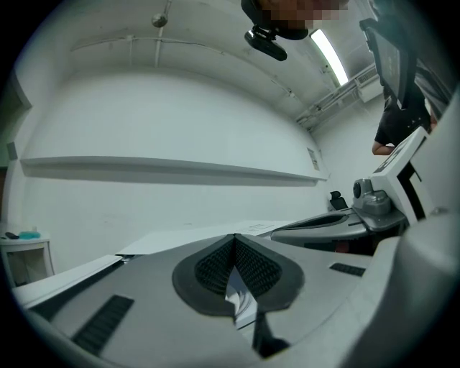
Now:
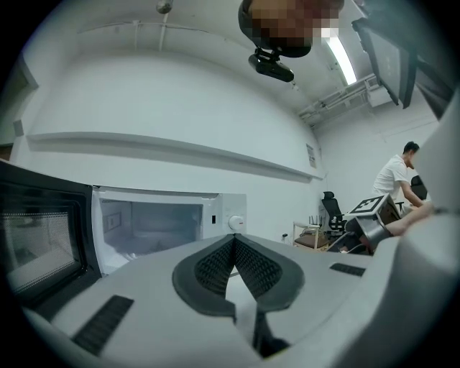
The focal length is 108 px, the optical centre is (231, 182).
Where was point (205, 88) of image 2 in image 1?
[207, 103]
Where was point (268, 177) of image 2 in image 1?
[279, 187]
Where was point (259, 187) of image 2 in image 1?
[272, 198]
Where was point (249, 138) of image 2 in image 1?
[258, 150]
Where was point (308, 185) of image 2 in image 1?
[314, 188]
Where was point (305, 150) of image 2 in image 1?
[307, 154]
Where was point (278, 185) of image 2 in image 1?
[289, 193]
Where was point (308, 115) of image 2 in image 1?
[305, 119]
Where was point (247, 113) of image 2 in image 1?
[251, 125]
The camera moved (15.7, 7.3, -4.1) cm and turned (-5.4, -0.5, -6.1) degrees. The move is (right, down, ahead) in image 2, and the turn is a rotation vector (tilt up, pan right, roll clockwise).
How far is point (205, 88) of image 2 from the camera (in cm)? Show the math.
Match in image 1: (207, 103)
Lens distortion: too large to triangulate
Depth by eye ≈ 105.5 cm
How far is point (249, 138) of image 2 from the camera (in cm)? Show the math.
Match in image 1: (258, 150)
Lens distortion: small
Without the rotation = (258, 150) rotated by (5.4, 0.5, 6.1) degrees = (264, 142)
Parallax in x = 264 − 249 = 15 px
Pixels from centre = 264 − 231 = 33 px
Depth = (focal length × move right − pixels from centre × move ahead) / parallax = (108 × 15.7 − 33 × (-4.1)) / 15 = (1695.6 − (-135.3)) / 15 = 1830.9 / 15 = 122.1 cm
